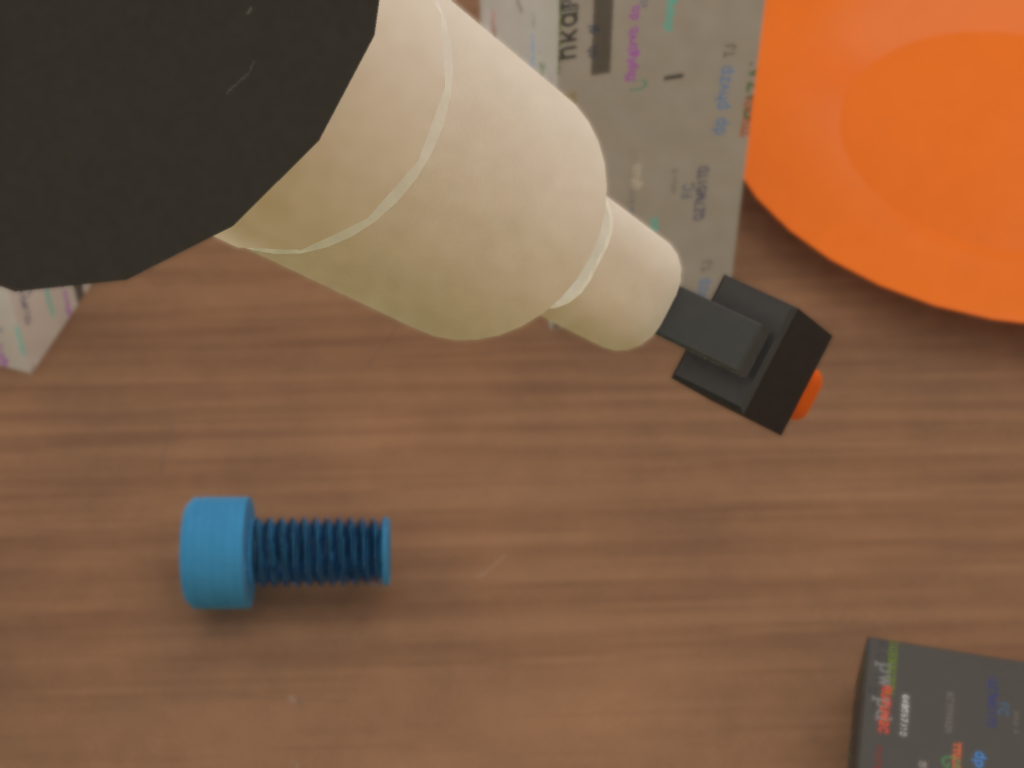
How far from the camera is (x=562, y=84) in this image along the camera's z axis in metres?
0.527

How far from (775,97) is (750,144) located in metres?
0.031

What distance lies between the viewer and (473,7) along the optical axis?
2.350ft

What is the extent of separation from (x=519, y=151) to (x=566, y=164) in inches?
0.71

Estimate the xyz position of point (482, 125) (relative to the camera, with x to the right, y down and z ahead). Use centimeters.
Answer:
(-0.4, -3.9, 28.3)

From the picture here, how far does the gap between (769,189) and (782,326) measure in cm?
27.6

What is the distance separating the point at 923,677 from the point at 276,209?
0.279m

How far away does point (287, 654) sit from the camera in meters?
0.518

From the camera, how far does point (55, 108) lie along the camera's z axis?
200 millimetres

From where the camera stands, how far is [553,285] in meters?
0.322

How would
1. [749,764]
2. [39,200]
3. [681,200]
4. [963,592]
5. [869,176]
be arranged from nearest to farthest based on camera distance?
[39,200], [749,764], [963,592], [681,200], [869,176]

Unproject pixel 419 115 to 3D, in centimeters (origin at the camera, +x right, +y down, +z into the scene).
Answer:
(-1.3, -3.8, 26.7)

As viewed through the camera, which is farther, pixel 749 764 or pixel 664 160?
pixel 664 160

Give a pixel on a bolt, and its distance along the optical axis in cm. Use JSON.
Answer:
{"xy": [272, 552], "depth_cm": 51.6}

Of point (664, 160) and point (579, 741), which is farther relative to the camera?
point (664, 160)

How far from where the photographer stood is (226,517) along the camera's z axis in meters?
0.511

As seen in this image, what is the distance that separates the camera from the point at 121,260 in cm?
22.0

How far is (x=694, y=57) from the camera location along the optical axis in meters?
0.532
